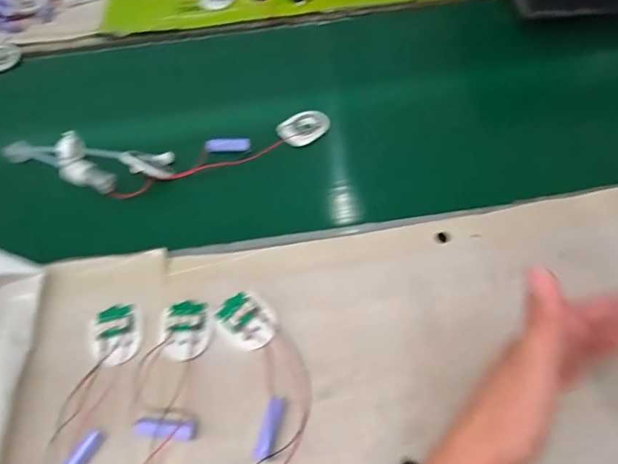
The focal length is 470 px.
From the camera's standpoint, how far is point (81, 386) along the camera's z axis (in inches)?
15.83

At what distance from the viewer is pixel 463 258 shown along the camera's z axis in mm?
475

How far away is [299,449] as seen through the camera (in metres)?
0.380

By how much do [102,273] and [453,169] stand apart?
708 millimetres

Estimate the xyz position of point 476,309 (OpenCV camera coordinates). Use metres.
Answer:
(0.158, 0.074, 0.442)

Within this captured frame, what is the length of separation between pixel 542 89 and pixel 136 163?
691 mm

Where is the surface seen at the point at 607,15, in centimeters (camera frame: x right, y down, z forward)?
(45.3, -32.7, 73.2)

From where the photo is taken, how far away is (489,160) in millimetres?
917

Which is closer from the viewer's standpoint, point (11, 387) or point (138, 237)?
point (11, 387)

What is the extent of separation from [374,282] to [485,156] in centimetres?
56.1

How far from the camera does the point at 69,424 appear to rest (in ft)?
1.254

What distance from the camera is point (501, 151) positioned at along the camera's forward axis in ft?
2.958

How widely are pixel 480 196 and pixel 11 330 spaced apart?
0.812 meters

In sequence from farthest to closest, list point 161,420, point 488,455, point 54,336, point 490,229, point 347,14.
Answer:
point 347,14 > point 490,229 > point 54,336 > point 161,420 > point 488,455

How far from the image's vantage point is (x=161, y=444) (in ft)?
1.254

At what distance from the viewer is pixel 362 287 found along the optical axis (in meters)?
0.469

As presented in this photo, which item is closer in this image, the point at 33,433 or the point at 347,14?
the point at 33,433

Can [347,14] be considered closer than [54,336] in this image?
No

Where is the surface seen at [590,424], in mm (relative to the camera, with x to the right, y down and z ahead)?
(219, 150, 363)

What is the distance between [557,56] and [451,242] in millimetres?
509

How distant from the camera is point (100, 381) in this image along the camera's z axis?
1.361ft

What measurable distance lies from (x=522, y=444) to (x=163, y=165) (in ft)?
1.598

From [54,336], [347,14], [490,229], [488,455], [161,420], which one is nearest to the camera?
[488,455]
